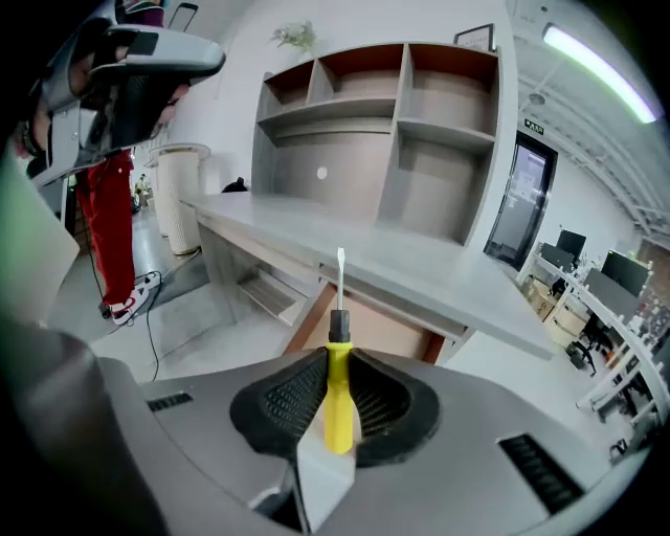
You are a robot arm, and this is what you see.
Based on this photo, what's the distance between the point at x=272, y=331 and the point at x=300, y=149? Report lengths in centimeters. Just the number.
90.3
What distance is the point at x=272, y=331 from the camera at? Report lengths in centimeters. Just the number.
75.9
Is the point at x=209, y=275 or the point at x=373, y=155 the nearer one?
point at x=373, y=155
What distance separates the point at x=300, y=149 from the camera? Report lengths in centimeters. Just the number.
60.7
